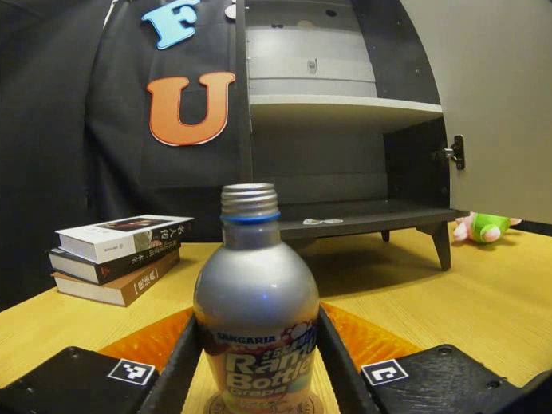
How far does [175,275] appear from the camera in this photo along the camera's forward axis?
1.543 ft

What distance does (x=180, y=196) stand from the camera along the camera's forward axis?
2.466 feet

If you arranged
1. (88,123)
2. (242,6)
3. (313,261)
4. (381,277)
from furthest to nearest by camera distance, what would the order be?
(88,123) → (313,261) → (381,277) → (242,6)

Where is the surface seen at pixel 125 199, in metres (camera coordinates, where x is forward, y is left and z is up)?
(0.745, 0.500, 0.024)

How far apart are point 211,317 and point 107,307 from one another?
33.3 cm

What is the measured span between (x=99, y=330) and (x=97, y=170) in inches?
27.36

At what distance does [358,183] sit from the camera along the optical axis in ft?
1.951

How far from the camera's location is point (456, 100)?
0.296m

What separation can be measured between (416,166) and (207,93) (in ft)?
2.190

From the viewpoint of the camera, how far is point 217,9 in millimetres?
718

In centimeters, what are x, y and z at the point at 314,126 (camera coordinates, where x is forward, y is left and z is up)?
(46.1, -7.5, 17.4)

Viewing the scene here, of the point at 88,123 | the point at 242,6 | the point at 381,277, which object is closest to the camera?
the point at 242,6

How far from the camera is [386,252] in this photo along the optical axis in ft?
1.743

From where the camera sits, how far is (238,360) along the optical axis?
0.098 m

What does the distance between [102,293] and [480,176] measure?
600 millimetres

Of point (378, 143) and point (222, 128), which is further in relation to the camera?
point (222, 128)

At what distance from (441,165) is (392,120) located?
0.422ft

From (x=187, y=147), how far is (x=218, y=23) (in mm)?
601

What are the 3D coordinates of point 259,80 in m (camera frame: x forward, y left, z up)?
(0.553, 0.038, 0.349)

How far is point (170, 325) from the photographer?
11.2 cm

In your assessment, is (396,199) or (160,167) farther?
(160,167)

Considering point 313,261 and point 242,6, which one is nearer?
point 242,6

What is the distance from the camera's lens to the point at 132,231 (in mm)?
378
